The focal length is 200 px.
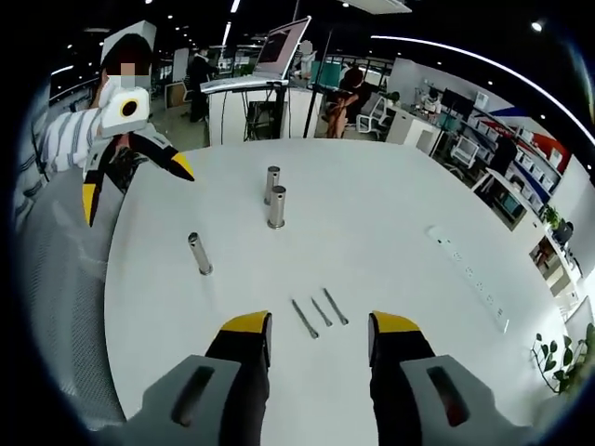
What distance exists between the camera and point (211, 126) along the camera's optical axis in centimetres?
159.9

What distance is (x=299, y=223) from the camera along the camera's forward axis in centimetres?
30.8

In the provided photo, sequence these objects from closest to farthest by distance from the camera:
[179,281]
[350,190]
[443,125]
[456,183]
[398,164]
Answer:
[179,281], [350,190], [398,164], [456,183], [443,125]

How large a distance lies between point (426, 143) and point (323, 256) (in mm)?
3820

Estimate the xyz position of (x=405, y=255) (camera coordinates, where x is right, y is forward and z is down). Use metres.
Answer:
(0.160, 0.302, 0.046)

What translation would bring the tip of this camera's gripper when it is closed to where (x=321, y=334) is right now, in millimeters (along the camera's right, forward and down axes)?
(8, 66, 56)

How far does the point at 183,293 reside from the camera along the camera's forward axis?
18.9cm

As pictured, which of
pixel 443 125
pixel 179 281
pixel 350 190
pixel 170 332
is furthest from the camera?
pixel 443 125

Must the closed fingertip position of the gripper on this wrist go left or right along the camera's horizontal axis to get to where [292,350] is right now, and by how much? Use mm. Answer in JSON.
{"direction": "left", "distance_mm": 22}

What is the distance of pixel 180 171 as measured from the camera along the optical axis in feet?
0.71

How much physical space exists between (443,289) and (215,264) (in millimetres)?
350

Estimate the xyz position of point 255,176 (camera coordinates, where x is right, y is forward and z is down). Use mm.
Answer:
(-112, 382, -105)

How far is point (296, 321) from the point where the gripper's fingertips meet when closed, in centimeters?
8.7

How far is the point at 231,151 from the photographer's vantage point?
44.5 cm

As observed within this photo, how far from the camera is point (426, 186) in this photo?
0.53m

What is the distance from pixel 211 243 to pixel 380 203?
0.33 metres

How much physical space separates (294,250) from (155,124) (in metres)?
4.38

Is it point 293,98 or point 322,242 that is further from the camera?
point 293,98

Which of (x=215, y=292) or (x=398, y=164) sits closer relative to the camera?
(x=215, y=292)

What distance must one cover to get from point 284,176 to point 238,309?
11.28 inches

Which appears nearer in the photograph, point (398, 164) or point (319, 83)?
point (398, 164)

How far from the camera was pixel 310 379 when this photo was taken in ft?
0.51

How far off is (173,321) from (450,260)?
17.95 inches

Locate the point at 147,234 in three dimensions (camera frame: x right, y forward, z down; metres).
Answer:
(-0.254, 0.229, 0.011)

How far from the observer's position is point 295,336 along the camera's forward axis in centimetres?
18.6

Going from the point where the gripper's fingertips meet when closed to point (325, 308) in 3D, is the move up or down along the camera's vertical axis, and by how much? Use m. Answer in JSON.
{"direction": "down", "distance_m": 0.033}

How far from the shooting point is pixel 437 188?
0.55 m
